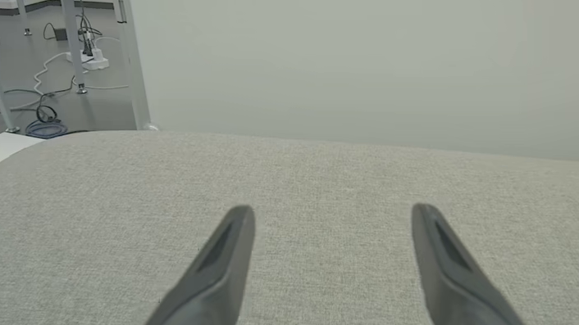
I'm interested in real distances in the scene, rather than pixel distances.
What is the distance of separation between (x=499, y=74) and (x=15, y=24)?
2.796m

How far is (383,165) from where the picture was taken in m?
0.407

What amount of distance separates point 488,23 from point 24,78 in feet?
5.865

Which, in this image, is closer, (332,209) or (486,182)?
(332,209)

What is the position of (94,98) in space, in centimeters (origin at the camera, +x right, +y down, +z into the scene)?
(-72.8, -23.8, 155.3)

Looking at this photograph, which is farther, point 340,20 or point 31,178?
point 340,20

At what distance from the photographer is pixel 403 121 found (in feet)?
2.240

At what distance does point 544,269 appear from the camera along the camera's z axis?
0.885 ft

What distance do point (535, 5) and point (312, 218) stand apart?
0.498 m

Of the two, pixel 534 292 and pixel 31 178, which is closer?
pixel 534 292

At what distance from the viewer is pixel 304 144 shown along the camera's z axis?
0.464m

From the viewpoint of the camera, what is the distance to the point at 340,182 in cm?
37.0

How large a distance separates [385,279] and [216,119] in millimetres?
538

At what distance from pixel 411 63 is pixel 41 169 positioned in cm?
51.9

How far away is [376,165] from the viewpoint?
40.7 centimetres

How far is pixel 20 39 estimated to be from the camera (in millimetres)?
2238

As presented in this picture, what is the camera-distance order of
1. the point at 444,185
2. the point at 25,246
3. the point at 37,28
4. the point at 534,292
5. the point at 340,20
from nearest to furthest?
the point at 534,292
the point at 25,246
the point at 444,185
the point at 340,20
the point at 37,28

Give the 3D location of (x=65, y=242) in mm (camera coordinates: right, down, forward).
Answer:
(-165, 60, 298)

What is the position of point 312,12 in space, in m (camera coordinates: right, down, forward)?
(0.036, -0.227, 0.618)

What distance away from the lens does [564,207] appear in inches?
13.41

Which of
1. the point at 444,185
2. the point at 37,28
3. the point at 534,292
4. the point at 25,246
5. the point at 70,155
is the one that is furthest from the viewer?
the point at 37,28

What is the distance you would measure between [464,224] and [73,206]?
32.5 cm

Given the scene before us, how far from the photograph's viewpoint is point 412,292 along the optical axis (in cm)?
25.3
